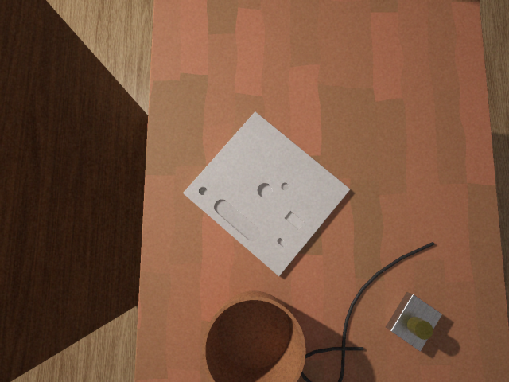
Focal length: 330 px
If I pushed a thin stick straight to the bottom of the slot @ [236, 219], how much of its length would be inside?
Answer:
roughly 4 mm
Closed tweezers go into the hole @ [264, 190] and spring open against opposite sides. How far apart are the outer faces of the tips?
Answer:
roughly 24 mm
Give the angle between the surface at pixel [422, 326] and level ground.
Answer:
roughly 1°
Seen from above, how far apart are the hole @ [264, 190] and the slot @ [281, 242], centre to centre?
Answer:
roughly 88 mm
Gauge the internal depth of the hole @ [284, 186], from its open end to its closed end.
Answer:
roughly 3 mm
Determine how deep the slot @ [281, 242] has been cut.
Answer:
roughly 5 mm
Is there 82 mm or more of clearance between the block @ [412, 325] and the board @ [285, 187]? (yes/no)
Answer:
yes
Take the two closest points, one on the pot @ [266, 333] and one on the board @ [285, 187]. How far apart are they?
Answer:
roughly 31 mm
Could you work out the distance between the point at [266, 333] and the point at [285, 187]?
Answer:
roughly 232 mm
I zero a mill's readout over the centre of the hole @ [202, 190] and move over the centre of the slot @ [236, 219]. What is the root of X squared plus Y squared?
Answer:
roughly 73 mm
